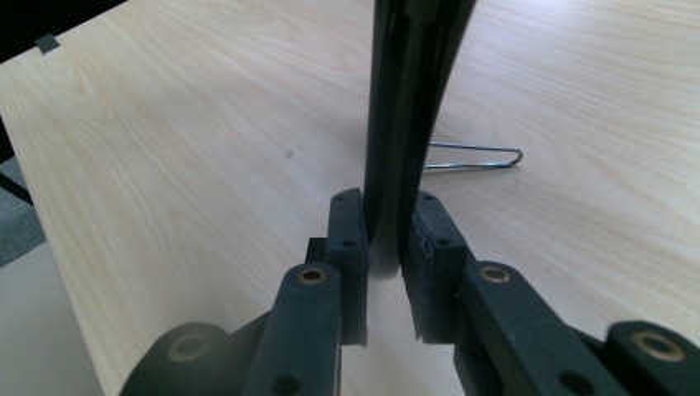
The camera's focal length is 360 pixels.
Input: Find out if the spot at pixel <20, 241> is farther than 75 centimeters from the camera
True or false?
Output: True
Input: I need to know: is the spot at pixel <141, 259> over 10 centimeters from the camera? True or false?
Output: True
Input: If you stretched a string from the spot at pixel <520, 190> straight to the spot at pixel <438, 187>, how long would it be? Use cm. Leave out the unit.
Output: 4.3
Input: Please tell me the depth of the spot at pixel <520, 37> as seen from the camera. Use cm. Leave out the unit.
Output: 26.9
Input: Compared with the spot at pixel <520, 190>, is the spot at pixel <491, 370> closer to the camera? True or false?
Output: True
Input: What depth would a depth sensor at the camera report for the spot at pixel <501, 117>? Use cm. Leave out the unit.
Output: 22.4
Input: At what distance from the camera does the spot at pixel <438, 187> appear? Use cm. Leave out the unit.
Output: 20.2
